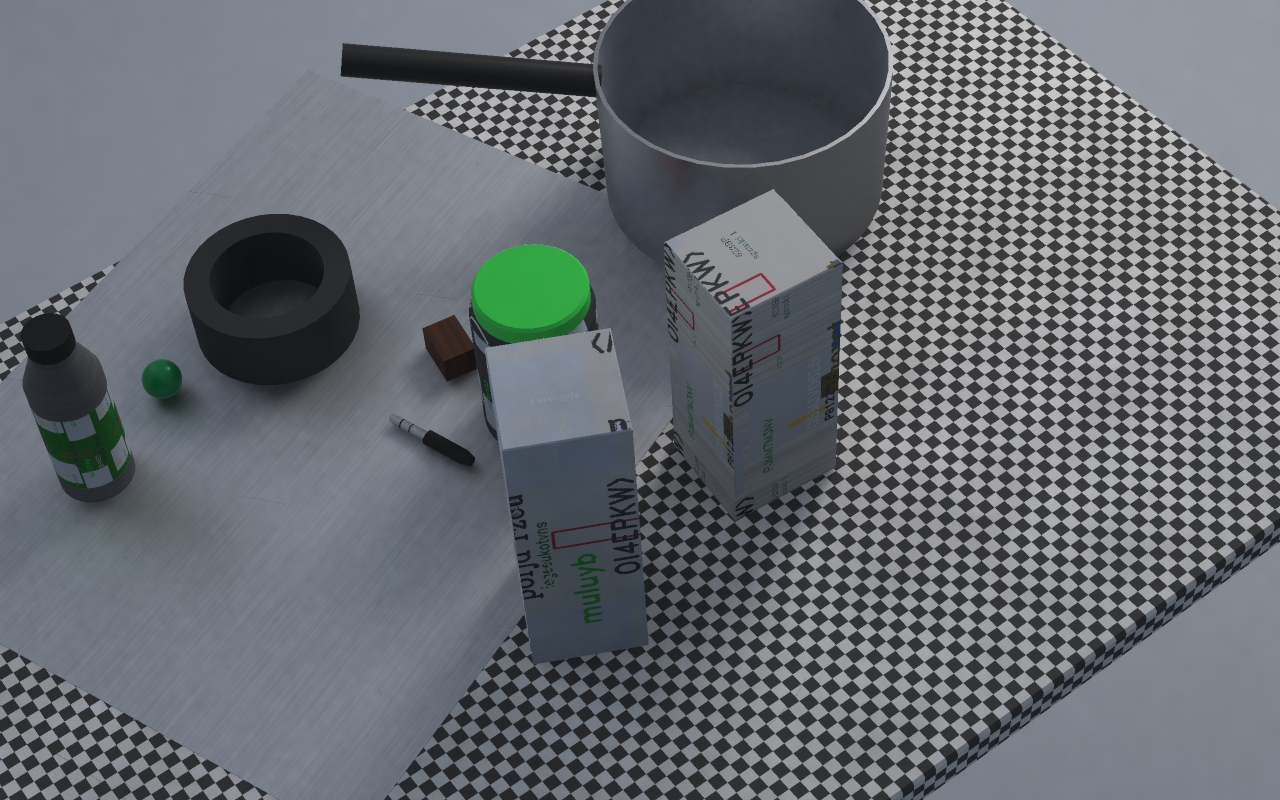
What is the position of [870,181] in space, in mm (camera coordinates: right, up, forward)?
(155, 147, 1587)

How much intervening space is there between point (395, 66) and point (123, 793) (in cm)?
50.3

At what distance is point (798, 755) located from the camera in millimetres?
1368

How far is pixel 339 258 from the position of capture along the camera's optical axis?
5.129ft

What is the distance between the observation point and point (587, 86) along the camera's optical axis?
5.147 feet

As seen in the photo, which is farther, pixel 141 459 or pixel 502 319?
pixel 141 459

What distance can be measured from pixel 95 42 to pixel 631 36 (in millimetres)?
1302

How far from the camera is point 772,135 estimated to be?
66.12 inches

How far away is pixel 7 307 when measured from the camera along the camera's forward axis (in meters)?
2.503

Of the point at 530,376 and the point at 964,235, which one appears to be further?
the point at 964,235

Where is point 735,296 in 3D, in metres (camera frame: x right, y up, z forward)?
(0.054, 0.059, 1.333)

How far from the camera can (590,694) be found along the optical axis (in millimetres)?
1400

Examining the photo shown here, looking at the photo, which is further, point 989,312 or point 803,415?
point 989,312

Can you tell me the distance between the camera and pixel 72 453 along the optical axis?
146.5 centimetres

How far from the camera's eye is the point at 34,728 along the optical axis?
140.2cm

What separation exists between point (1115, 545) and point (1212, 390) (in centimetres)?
14.3

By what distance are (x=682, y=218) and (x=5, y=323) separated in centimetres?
46.8
